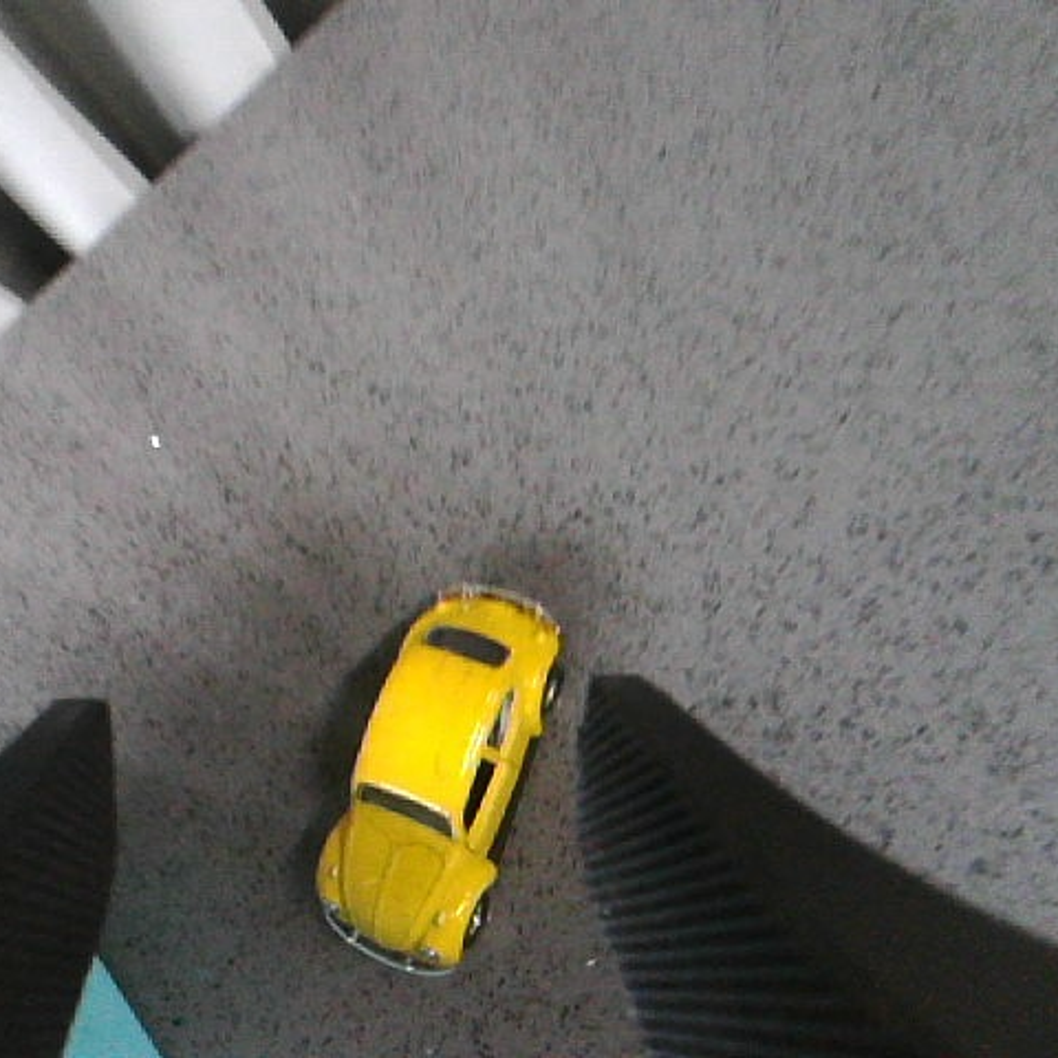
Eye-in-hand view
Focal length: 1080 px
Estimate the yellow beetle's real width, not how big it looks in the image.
48 millimeters
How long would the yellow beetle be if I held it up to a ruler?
120 millimeters
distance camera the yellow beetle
319 millimeters
